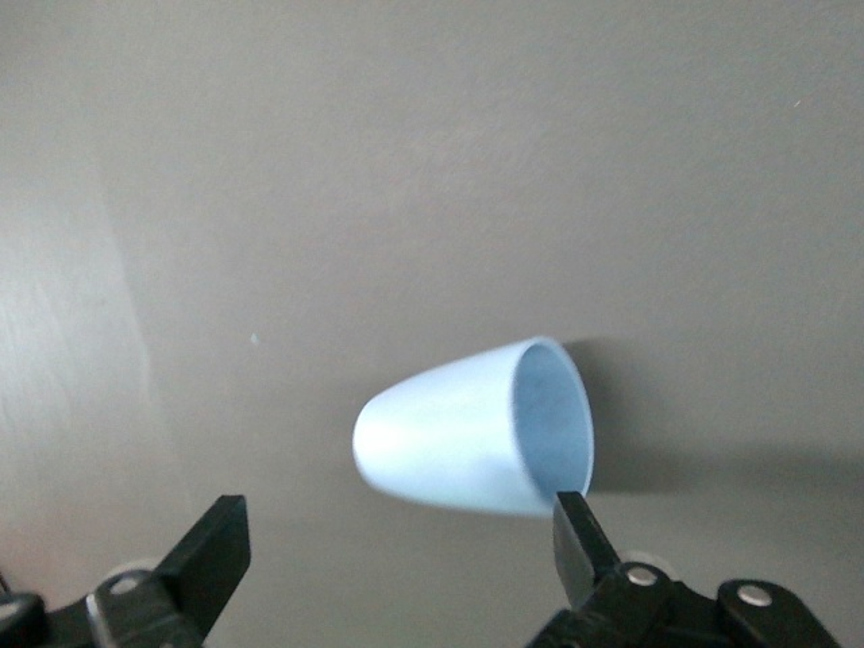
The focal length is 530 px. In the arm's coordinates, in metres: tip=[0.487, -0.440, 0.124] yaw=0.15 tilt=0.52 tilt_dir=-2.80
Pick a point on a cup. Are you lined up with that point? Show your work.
Cup: pixel (473, 429)
Spot straight below the gripper: (478, 460)
Offset right in the picture ~ -0.003 m
Offset up in the picture ~ 0.012 m
Picture right, in the arm's axes = (cos(yaw), sin(yaw)) = (cos(0.15), sin(0.15)) = (0.989, 0.149)
Picture up, in the arm's axes = (-sin(yaw), cos(yaw)) = (-0.149, 0.989)
Move = offset right * picture right + offset up * picture up = -0.003 * (0.989, 0.149) + 0.012 * (-0.149, 0.989) = (-0.005, 0.011) m
New position = tip + move = (0.487, -0.440) + (-0.005, 0.011) = (0.482, -0.429) m
Distance to move = sqrt((-0.005)**2 + 0.011**2) = 0.012 m
Lined up (within 0.02 m)? 0.012 < 0.02, so yes
